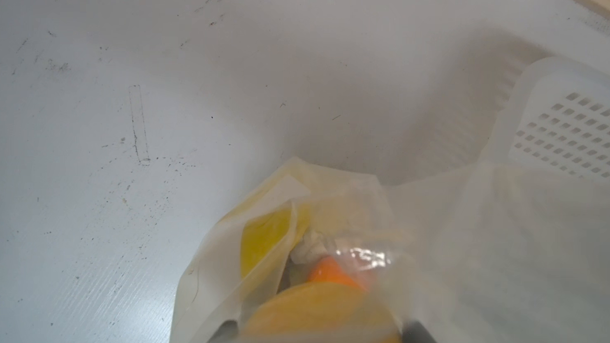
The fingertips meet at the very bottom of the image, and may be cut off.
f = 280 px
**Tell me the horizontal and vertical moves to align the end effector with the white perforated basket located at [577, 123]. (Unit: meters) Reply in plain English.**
Correction is 0.236 metres to the right and 0.017 metres up.

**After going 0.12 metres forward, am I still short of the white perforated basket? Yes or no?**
Yes.

